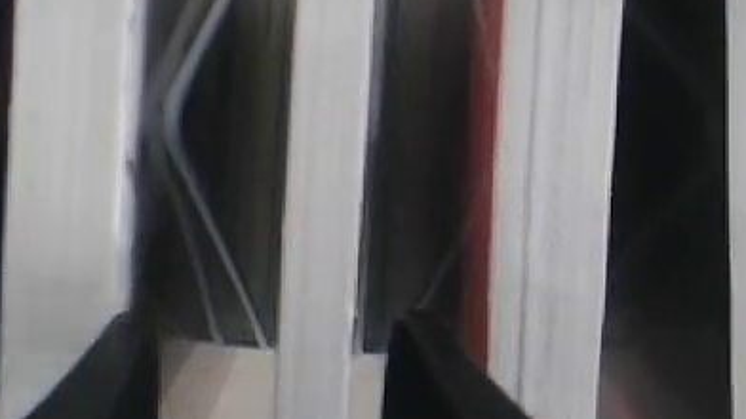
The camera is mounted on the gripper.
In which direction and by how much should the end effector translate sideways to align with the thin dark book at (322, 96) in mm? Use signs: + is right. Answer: +7
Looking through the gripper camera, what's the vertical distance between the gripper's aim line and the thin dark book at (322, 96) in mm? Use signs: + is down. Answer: -29
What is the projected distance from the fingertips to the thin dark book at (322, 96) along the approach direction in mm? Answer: 29
